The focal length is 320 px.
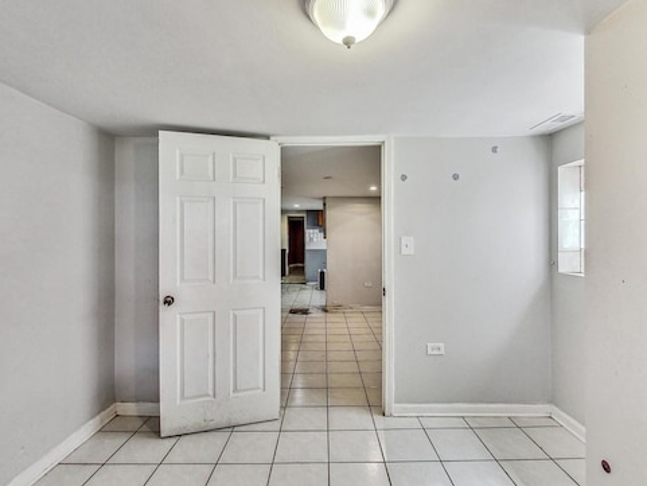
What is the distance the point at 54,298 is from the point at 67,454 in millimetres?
997

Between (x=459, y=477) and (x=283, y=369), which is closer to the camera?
(x=459, y=477)

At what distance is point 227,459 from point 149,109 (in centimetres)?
221

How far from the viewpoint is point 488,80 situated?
5.44ft

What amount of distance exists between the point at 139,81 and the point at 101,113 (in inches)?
25.6

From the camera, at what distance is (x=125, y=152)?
2542 mm

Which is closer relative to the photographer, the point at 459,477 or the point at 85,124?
the point at 459,477

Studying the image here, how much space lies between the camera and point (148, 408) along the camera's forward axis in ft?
8.16

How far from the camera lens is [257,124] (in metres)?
2.27

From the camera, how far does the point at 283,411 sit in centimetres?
256

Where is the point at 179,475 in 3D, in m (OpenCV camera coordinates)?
(-0.83, 1.35, 1.82)

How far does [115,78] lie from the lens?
161 cm

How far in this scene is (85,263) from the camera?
2225 mm

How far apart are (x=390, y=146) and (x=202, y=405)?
2370 millimetres

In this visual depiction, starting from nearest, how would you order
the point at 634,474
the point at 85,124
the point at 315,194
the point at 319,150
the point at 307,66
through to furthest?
the point at 634,474
the point at 307,66
the point at 85,124
the point at 319,150
the point at 315,194

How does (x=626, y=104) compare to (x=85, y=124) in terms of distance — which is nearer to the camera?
(x=626, y=104)

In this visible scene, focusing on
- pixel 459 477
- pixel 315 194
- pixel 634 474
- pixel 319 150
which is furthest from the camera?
pixel 315 194

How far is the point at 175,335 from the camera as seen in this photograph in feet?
7.38

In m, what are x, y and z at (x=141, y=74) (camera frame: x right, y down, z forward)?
(-0.87, -0.80, 1.57)

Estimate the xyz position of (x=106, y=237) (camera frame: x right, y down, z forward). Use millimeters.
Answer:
(-1634, -36, 2438)

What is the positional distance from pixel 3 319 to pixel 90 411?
0.97 metres

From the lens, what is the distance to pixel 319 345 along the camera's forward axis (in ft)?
13.9

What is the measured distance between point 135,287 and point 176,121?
1.30 metres
